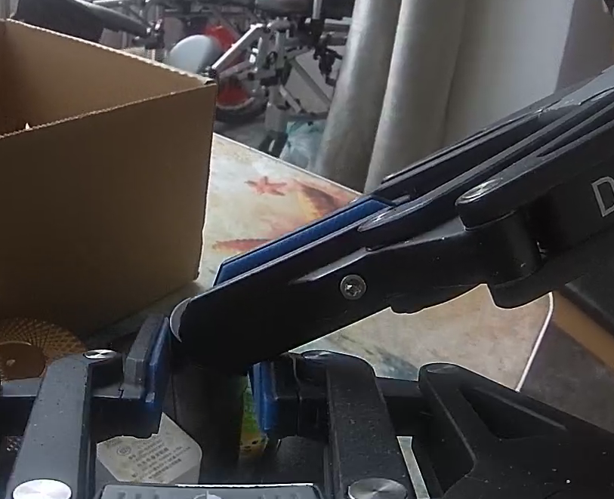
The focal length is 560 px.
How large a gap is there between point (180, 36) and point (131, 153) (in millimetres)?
1414

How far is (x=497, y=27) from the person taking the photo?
3.569ft

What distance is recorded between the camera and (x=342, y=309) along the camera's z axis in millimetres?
107

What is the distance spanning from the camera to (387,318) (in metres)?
0.302

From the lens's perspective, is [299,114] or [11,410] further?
[299,114]

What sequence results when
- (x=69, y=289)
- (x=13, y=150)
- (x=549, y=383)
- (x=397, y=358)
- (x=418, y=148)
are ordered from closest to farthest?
(x=13, y=150)
(x=69, y=289)
(x=397, y=358)
(x=549, y=383)
(x=418, y=148)

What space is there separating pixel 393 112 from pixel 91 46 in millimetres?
933

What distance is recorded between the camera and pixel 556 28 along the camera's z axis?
1014 mm

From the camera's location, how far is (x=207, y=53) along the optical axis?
1057 millimetres

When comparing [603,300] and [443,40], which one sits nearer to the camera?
[603,300]

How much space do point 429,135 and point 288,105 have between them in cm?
37.2

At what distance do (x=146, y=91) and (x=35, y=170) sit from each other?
0.387 feet

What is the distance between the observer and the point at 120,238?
0.225 metres

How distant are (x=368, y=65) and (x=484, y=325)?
958 millimetres

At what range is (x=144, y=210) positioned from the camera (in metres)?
0.231

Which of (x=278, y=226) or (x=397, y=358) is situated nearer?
(x=397, y=358)

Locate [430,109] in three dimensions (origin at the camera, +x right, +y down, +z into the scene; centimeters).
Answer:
(26.9, -29.2, 117.1)

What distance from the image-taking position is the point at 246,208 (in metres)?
0.381

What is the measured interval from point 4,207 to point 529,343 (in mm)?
270

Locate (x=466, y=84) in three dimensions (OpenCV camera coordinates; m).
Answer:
(0.358, -0.352, 1.174)

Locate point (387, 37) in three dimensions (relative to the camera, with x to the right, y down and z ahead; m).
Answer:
(0.180, -0.441, 1.130)

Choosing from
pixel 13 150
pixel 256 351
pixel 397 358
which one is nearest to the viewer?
pixel 256 351

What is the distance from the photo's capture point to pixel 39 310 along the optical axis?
0.203 m
